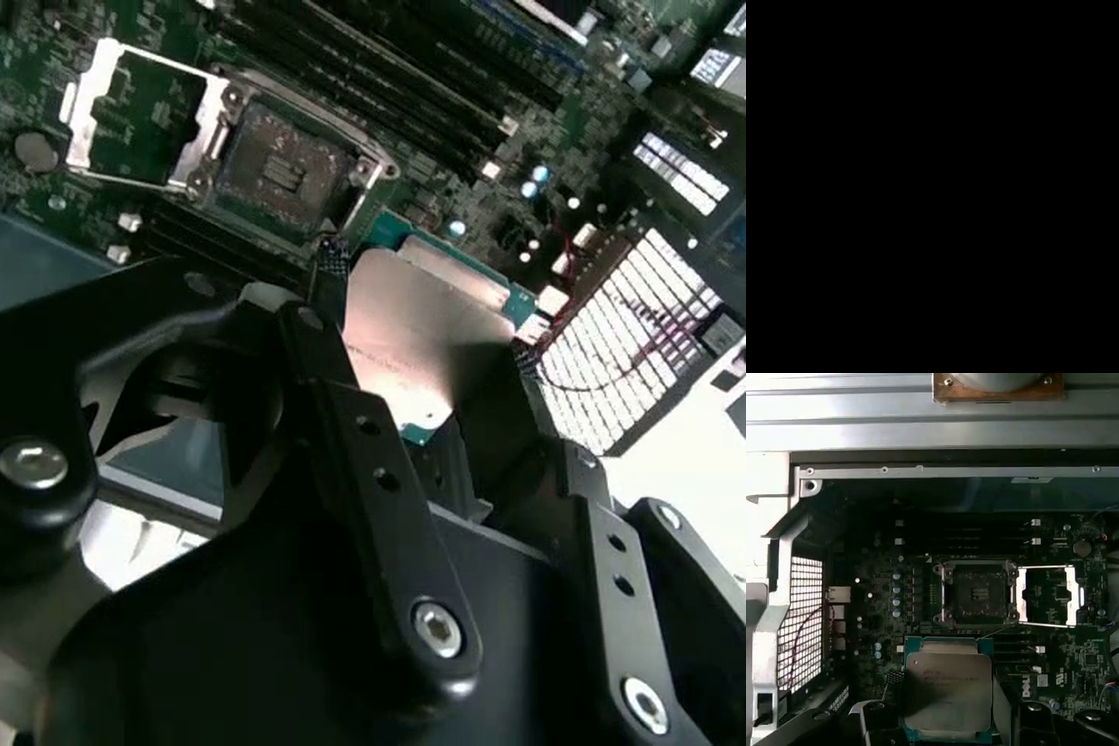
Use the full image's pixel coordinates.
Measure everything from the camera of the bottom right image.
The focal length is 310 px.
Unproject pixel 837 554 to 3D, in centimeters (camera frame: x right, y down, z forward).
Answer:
(-10.4, -0.5, 33.7)

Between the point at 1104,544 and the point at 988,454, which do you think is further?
the point at 1104,544

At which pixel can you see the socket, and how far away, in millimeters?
(978, 594), 342 millimeters

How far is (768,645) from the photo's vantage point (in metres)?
0.195

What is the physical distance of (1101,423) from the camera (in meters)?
0.375

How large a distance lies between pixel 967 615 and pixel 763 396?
14.74 inches

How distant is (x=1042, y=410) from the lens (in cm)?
37.9

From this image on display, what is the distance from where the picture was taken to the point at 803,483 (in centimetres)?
20.5

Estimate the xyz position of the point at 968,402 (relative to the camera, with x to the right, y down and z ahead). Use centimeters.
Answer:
(4.5, -19.4, 38.2)

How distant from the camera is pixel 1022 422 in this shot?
37.8 cm

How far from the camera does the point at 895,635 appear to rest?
34.2 cm

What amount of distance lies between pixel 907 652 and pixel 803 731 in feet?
0.224

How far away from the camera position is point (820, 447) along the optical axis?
38.1 centimetres

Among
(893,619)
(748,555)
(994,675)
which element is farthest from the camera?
(748,555)

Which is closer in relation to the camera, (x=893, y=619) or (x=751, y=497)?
(x=751, y=497)

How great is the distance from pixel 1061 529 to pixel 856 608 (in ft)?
0.804

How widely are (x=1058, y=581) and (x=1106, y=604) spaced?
5.8 centimetres

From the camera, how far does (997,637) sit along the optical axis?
13.29 inches

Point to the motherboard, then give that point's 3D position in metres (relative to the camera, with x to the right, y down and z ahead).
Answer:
(877,605), at (-0.061, 0.052, 0.345)
